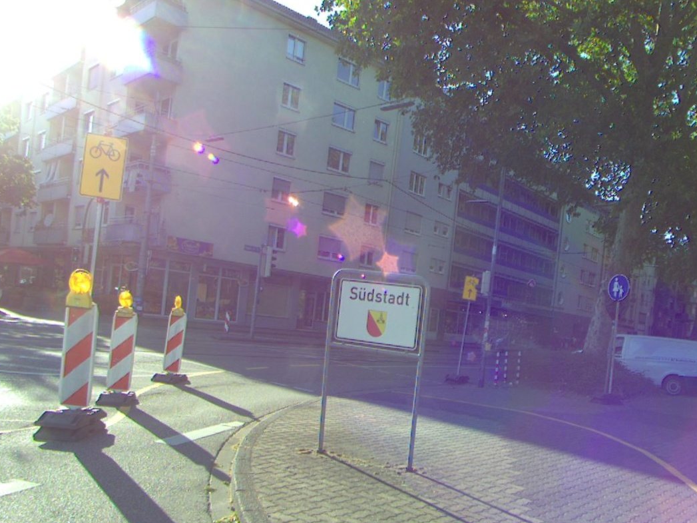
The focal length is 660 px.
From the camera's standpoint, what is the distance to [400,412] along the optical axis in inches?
398

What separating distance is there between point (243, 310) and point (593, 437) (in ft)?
101

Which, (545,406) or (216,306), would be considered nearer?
(545,406)

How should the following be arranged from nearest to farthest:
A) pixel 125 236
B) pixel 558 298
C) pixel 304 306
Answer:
pixel 125 236 → pixel 304 306 → pixel 558 298

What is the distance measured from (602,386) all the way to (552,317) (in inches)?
1859

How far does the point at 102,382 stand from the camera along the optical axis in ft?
35.9

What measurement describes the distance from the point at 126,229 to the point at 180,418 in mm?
28377

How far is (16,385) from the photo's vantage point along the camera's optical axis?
9826 millimetres

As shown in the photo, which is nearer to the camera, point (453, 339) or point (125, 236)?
point (125, 236)

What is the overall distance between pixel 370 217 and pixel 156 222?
16.1 m

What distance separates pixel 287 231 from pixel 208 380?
92.3 ft

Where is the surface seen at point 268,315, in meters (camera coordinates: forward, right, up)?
(40.63, -4.74, -3.21)

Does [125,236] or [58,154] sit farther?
[58,154]

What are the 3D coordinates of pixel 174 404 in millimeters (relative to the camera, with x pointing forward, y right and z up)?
(9576, -2443, -1965)

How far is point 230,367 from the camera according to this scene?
51.2 ft

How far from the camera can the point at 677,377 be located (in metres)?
19.9

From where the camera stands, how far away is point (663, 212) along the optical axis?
51.6ft

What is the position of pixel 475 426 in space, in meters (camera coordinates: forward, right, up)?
(9.40, 1.88, -2.34)

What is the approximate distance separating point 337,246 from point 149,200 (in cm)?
1347

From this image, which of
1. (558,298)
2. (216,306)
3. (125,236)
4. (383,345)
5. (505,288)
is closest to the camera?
(383,345)

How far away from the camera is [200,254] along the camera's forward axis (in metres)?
35.7

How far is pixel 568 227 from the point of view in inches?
2639

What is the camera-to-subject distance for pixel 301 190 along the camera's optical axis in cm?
4123
